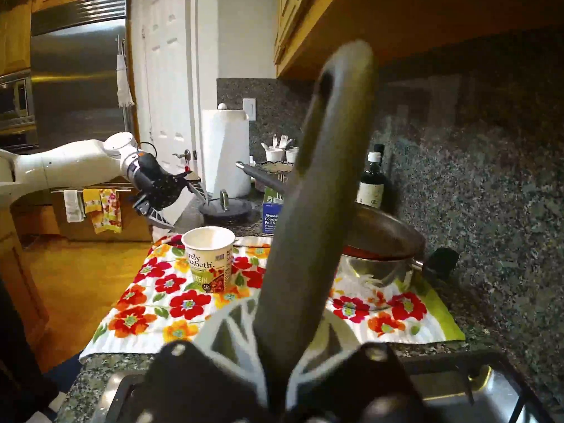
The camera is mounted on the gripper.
The cup at (214, 253) lies at roughly 0.433 m from the camera.
In reality, the cup at (214, 253) is 0.074 m wide.
The span of the cup at (214, 253) along its longest direction is 0.118 m.
